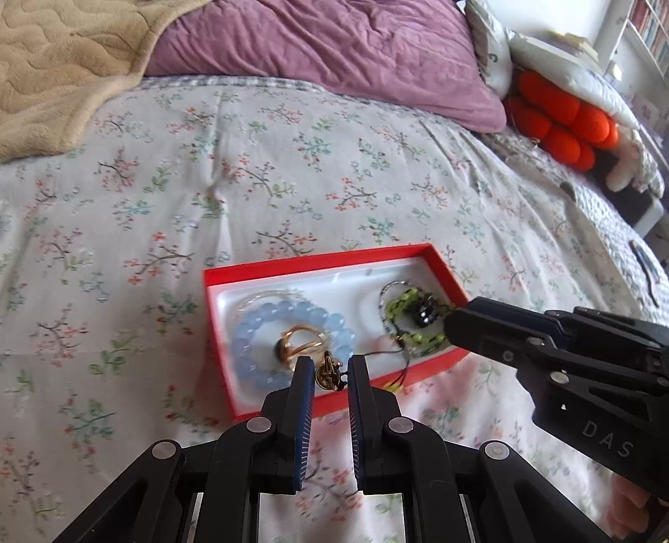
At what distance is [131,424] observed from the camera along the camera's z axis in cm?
14.4

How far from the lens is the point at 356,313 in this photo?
0.21 meters

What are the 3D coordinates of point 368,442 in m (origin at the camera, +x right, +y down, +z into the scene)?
(0.009, 0.043, 0.073)

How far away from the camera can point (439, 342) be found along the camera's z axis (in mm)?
207

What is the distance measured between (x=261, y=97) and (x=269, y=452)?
43.3cm

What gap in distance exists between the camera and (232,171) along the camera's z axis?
0.29 m

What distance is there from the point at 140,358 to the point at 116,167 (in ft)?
0.75

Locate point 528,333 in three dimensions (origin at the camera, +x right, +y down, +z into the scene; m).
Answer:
(0.083, 0.023, 0.110)

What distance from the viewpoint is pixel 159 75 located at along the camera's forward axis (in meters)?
0.40

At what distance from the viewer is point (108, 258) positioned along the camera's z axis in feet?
0.68

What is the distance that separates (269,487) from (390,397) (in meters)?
0.05

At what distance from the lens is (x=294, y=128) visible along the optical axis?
340 millimetres

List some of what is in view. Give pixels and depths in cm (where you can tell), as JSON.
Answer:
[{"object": "blue bead bracelet", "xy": [246, 339]}, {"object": "gold ring", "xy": [299, 341]}, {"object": "green bead bracelet", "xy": [402, 305]}, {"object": "dark cord", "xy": [400, 340]}, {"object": "purple pillow", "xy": [335, 46], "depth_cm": 45.5}, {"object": "beige blanket", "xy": [54, 63]}]

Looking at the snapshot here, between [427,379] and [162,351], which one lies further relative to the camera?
[427,379]

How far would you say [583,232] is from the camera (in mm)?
395

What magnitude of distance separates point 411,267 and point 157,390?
210 millimetres

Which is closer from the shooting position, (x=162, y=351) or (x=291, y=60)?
(x=162, y=351)

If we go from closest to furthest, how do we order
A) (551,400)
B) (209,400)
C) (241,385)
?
1. (551,400)
2. (241,385)
3. (209,400)
